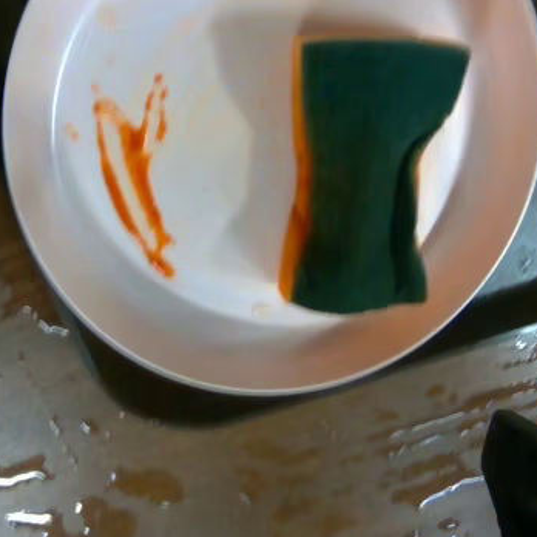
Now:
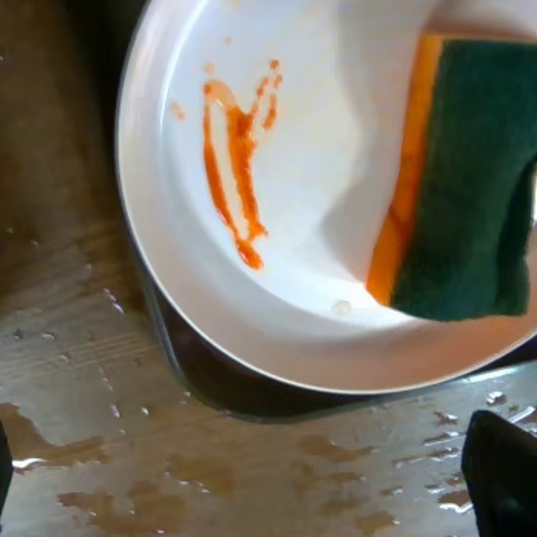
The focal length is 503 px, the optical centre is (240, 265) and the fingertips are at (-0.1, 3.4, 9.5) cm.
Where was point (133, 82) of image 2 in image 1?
[17, 109]
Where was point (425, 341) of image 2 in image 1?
[344, 336]
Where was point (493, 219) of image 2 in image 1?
[378, 211]
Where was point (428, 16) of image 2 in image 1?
[302, 18]
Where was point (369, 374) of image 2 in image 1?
[291, 372]
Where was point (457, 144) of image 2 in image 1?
[330, 142]
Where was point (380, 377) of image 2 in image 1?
[302, 375]
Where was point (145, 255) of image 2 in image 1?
[49, 272]
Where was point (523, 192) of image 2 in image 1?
[405, 181]
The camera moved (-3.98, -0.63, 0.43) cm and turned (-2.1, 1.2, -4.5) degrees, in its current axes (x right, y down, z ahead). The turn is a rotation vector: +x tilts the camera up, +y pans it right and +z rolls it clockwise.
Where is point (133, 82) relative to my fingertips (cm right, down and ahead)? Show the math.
In image 1: (17, 109)
Lens distortion: small
Without the rotation = (17, 109) rotated by (2.1, -1.2, 4.5) degrees = (15, 69)
Parallax in x = 15 − 133 = -118 px
Pixels from centre = 15 − 240 = -225 px
Depth = (focal length × move right − pixels from centre × move ahead) ÷ parallax = (503 × (-3.98) − (-225) × 0.43) ÷ (-118) = (-2001.94 − (-96.75)) ÷ (-118) = -1905.19 ÷ (-118) = 16.1 cm
Right of the camera = (x − centre x) × depth ÷ focal length = (133 − 240) × 16.1 ÷ 503 = -3.4 cm
Down from the camera = (y − centre y) × depth ÷ focal length = (82 − 265) × 16.1 ÷ 503 = -5.9 cm
From the fingertips = (right, down, depth) − fingertips = (-3.4, -5.9, 16.1) − (-0.1, 3.4, 9.5) = (-3.3, -9.3, 6.6) cm
Is that point where the fingertips would close? no
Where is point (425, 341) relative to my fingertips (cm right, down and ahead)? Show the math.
In image 1: (344, 336)
Lens distortion: small
Without the rotation = (344, 336) rotated by (2.1, -1.2, 4.5) degrees = (327, 325)
Parallax in x = 327 − 425 = -98 px
Pixels from centre = 327 − 240 = 87 px
Depth = (focal length × move right − pixels from centre × move ahead) ÷ parallax = (503 × (-3.98) − 87 × 0.43) ÷ (-98) = (-2001.94 − 37.41) ÷ (-98) = -2039.35 ÷ (-98) = 20.8 cm
Right of the camera = (x − centre x) × depth ÷ focal length = (425 − 240) × 20.8 ÷ 503 = 7.7 cm
Down from the camera = (y − centre y) × depth ÷ focal length = (341 − 265) × 20.8 ÷ 503 = 3.1 cm
From the fingertips = (right, down, depth) − fingertips = (7.7, 3.1, 20.8) − (-0.1, 3.4, 9.5) = (7.8, -0.3, 11.3) cm
Is that point where the fingertips would close? no
